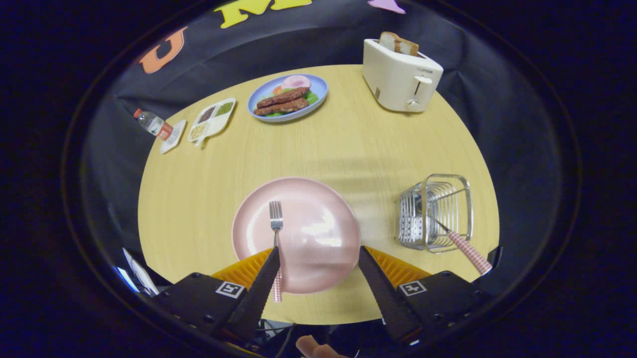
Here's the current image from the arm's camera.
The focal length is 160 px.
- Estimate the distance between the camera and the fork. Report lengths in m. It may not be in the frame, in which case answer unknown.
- 0.24 m
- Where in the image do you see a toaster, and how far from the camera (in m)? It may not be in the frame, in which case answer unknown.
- [401, 74], 0.19 m
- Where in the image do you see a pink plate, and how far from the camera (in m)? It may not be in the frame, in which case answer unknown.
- [318, 233], 0.23 m
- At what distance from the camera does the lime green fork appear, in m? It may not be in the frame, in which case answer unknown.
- unknown
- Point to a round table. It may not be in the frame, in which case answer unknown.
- [199, 184]
